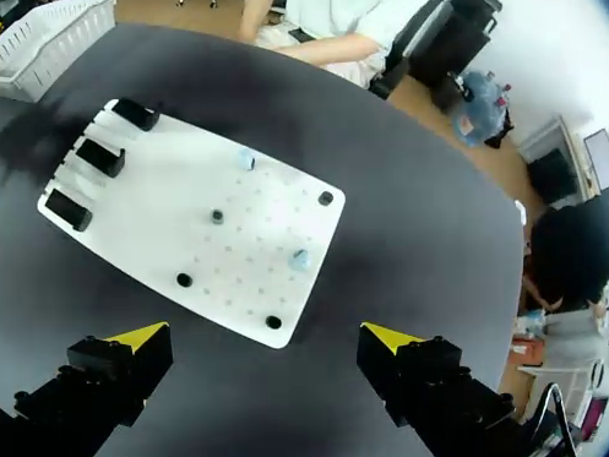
From the spot at pixel 362,120 to the board near 159,229 it is 264mm.
Seen from the camera, the board near 159,229 lies at a depth of 201mm.
Seen from the camera, of the spot at pixel 362,120 and the spot at pixel 238,338 the further one is the spot at pixel 362,120.
The spot at pixel 453,324 is more remote from the camera than the spot at pixel 259,422 by 80mm.
In camera coordinates, the spot at pixel 407,232 has a depth of 273mm.
